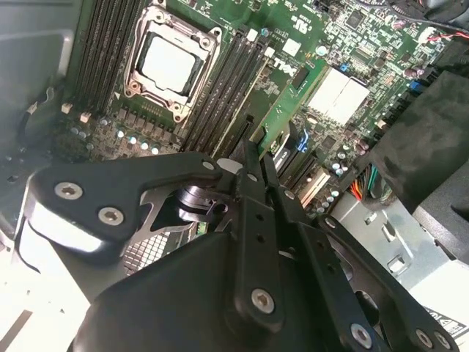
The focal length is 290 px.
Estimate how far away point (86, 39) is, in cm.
27.3
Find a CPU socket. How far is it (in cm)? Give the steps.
Position in the image: (173, 55)
Endpoints: (150, 100), (185, 23)
Apparent size = √((185 − 150)² + (100 − 23)²) = 85 px
True size ≈ 8.2 cm
Distance = focal length × true size / apparent size = 290 × 8.2 / 85 = 28.0 cm
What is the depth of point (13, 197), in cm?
24.9
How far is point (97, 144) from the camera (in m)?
0.331
